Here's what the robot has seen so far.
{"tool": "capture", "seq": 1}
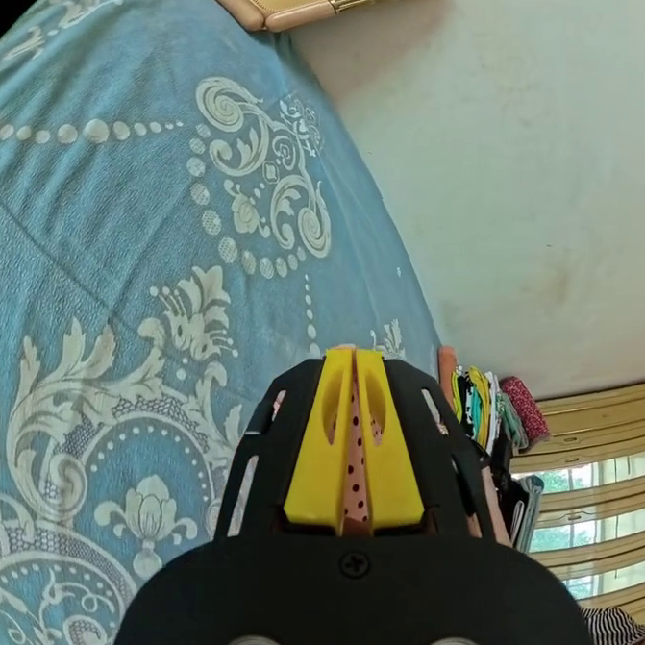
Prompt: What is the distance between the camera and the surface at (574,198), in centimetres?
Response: Its depth is about 56.9cm.

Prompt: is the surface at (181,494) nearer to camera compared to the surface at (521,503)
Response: yes

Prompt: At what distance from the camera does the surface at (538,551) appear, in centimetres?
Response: Looks like 108.4cm.

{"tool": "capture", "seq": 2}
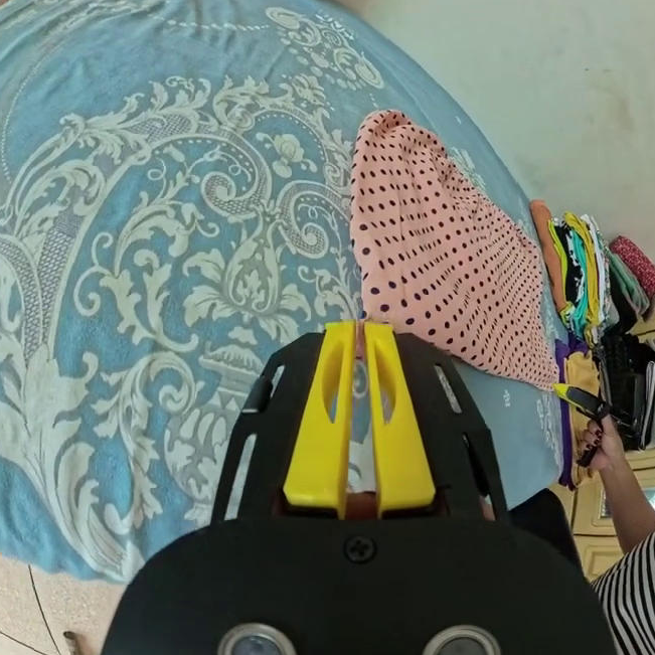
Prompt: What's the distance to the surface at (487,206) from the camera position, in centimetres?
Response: Close to 56.7cm.

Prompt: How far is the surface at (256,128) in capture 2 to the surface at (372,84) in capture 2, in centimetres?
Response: roughly 36.4cm

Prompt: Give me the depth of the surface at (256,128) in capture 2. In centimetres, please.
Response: Approximately 27.1cm.

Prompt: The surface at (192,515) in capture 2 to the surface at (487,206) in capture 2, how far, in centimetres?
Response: I get 74.9cm.

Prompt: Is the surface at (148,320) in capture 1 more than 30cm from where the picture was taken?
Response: no

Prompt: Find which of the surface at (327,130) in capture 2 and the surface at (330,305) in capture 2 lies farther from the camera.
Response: The surface at (327,130) in capture 2 is the more distant one.

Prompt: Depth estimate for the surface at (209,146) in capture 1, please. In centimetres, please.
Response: About 24.6cm from the camera.

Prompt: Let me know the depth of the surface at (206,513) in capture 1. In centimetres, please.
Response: About 16.8cm.

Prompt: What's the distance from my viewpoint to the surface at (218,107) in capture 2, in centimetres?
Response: That's 24.6cm.

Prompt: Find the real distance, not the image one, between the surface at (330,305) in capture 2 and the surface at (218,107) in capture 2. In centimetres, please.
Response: I get 25.5cm.

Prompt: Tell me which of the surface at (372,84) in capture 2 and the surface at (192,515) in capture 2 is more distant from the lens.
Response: I think the surface at (372,84) in capture 2.

